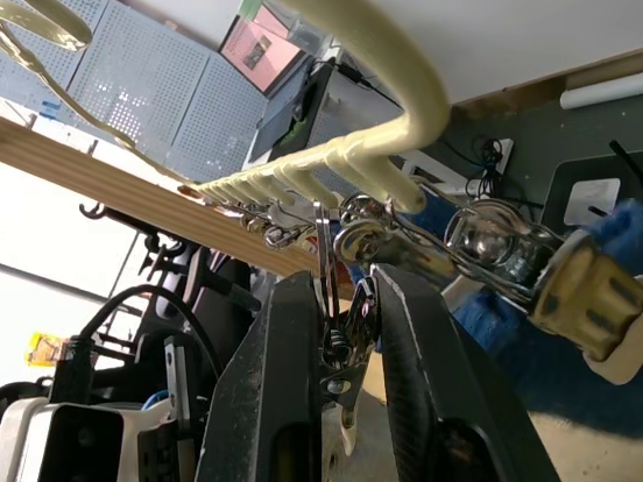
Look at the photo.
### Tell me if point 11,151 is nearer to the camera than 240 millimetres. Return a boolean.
False

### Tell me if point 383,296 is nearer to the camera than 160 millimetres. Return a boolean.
True

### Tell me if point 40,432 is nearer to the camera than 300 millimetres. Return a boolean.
True

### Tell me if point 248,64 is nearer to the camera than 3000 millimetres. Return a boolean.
True

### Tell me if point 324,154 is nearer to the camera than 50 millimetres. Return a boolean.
False

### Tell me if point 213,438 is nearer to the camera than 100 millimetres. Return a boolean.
True

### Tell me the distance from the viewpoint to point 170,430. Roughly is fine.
199 millimetres

